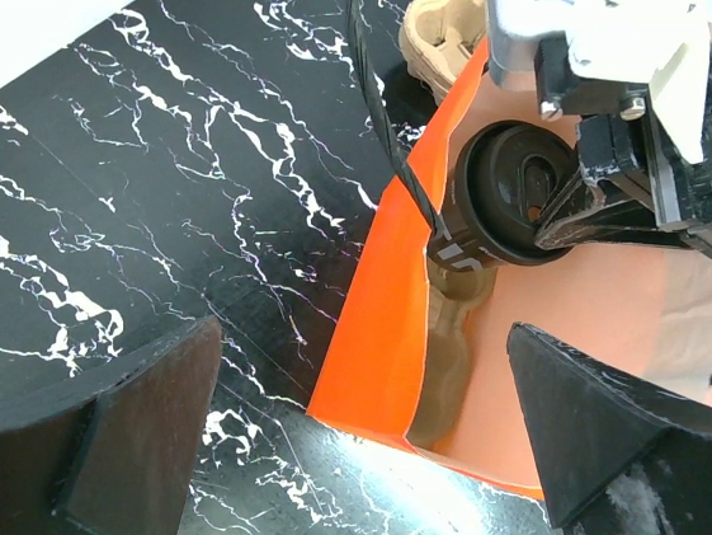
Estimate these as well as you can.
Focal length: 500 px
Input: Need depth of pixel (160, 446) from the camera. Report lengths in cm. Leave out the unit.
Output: 11
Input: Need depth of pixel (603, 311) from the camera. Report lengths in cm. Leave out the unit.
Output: 28
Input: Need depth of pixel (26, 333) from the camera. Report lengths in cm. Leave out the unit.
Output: 37
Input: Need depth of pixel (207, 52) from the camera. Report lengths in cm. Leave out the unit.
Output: 46
